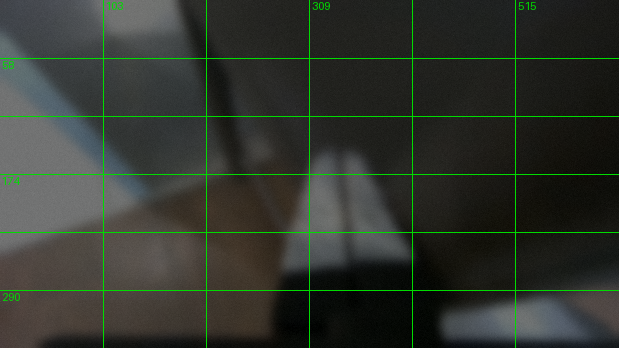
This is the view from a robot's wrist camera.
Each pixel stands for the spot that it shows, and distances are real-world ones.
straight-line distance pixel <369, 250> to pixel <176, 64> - 1.061 m.
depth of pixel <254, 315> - 0.675 m.
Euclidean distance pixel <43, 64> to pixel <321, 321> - 0.559 m.
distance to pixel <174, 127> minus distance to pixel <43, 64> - 0.439 m.
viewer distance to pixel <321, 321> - 0.070 m.
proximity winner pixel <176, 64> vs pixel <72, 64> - Pixel <72, 64>.
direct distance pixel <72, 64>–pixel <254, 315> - 0.595 m.
